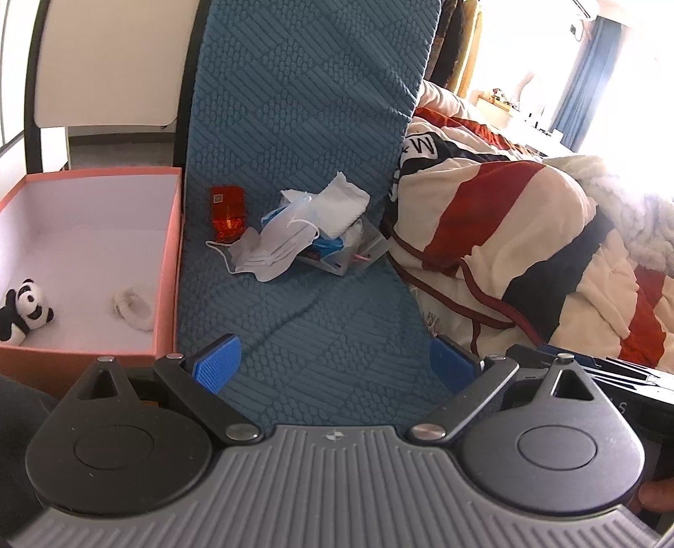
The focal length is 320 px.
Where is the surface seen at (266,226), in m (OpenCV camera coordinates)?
(-0.107, -0.059, 0.476)

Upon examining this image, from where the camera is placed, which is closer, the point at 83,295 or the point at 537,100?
the point at 83,295

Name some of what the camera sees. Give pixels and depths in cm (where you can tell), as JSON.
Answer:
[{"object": "striped blanket", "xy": [505, 236], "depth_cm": 37.0}, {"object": "panda", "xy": [25, 312]}, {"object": "orange packet", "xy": [227, 210], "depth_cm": 48.0}, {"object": "white cloth", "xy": [341, 206], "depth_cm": 49.0}, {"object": "white sock", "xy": [132, 309], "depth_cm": 33.2}, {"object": "pink box", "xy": [166, 270], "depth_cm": 27.8}]

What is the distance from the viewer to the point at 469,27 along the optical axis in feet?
4.119

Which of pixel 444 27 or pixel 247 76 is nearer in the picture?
pixel 247 76

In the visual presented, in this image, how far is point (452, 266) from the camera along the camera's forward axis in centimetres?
41.3

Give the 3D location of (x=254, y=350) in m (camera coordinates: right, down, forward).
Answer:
(-0.098, 0.103, 0.362)

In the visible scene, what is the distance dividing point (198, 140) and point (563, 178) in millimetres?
535

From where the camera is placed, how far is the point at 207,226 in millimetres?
491

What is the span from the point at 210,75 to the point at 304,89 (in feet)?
0.456

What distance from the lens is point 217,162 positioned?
438 mm

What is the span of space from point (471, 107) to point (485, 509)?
0.958 metres

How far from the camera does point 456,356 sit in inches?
4.58

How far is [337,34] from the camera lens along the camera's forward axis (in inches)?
14.83

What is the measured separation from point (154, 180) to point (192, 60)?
0.189 metres

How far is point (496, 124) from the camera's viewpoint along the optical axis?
2.013 meters

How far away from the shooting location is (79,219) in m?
0.399

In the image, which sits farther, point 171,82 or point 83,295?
point 171,82
